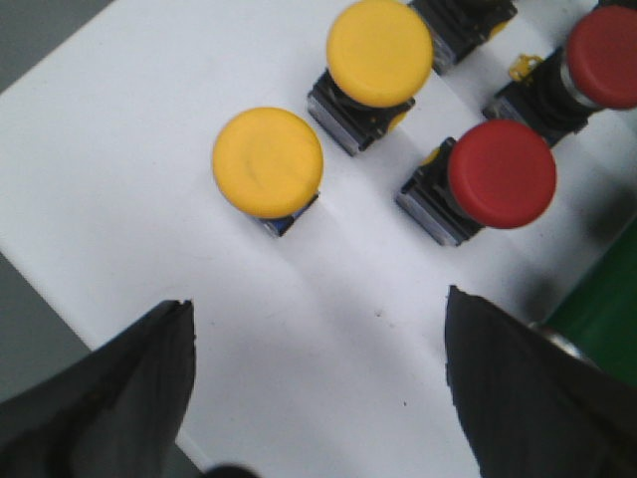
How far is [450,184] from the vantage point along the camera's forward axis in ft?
0.566

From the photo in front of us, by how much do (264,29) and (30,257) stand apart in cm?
15.5

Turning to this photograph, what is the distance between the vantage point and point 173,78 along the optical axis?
24.0 centimetres

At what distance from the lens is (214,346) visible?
22.7cm

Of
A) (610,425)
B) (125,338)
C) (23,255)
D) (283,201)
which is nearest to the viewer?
(610,425)

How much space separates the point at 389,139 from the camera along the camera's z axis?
24.5 cm

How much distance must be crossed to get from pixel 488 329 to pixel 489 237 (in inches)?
5.94

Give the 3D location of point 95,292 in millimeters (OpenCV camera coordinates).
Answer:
(-103, 34, 225)

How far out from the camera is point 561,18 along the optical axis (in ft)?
0.852

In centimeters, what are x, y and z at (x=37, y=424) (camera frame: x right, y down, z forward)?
(-3.7, 2.7, 6.4)

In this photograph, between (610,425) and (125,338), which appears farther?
(125,338)

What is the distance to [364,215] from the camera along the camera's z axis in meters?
0.239

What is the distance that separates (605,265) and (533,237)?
64 millimetres

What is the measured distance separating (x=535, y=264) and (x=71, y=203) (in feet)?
0.739

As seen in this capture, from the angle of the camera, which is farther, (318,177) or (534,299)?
(534,299)

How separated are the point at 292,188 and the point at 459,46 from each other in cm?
11.4

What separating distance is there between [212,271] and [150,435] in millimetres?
143

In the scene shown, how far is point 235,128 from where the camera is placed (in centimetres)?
16.5

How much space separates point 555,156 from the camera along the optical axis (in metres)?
0.251

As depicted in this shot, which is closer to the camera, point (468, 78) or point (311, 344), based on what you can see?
point (311, 344)

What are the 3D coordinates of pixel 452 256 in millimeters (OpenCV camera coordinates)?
(65, 19, 241)

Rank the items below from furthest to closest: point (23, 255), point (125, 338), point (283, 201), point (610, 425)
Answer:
point (23, 255) → point (283, 201) → point (125, 338) → point (610, 425)

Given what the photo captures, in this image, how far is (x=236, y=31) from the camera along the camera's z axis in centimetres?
24.5
